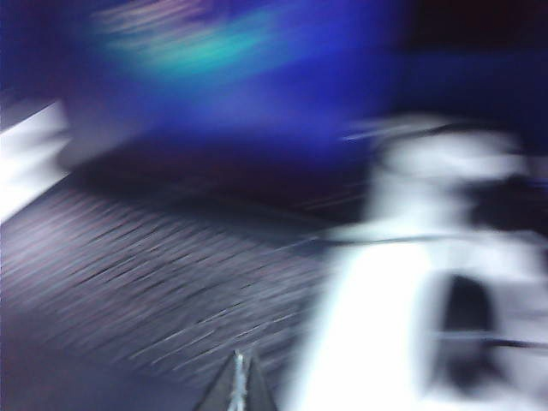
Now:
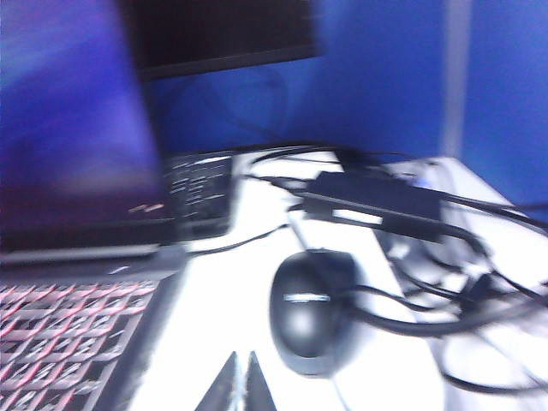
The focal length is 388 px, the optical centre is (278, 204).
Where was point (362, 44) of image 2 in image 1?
out of view
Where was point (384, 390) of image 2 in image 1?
out of view
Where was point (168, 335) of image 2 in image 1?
[335, 319]
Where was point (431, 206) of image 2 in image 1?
out of view
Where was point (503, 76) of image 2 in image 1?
out of view
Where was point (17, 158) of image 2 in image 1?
[225, 139]
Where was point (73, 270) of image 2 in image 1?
[251, 234]
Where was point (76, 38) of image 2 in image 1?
[307, 52]
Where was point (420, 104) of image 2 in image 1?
out of view
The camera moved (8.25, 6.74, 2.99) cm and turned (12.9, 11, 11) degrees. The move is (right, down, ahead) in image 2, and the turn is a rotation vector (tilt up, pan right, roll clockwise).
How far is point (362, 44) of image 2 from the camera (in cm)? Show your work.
Match in image 1: out of view, so can't triangulate
Estimated depth ~ 54.0 cm
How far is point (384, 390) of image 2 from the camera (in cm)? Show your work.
Match in image 1: out of view, so can't triangulate
Estimated depth ~ 20.8 cm
